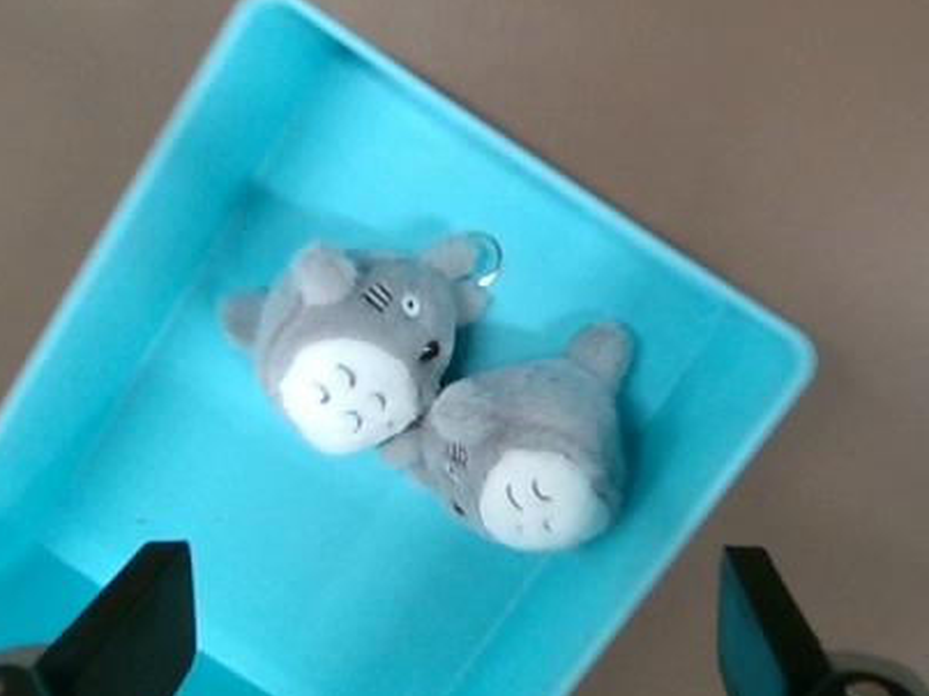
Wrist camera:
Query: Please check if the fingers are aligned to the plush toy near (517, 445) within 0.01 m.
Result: No.
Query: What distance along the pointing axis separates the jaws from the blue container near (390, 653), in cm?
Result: About 27.7 cm, forward only.
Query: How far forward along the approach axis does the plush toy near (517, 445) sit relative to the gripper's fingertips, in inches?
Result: Looks like 7.5 in.
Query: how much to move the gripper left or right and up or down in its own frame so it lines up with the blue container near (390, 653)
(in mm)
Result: The gripper should go 52 mm to the left and 164 mm down.
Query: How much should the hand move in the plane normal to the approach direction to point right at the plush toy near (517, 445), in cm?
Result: Aligning the claw with the plush toy near (517, 445) in gripper coordinates takes 1.2 cm to the right and 2.9 cm down.
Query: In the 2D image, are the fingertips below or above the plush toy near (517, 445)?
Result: In the 2D image, the fingertips are below the plush toy near (517, 445).
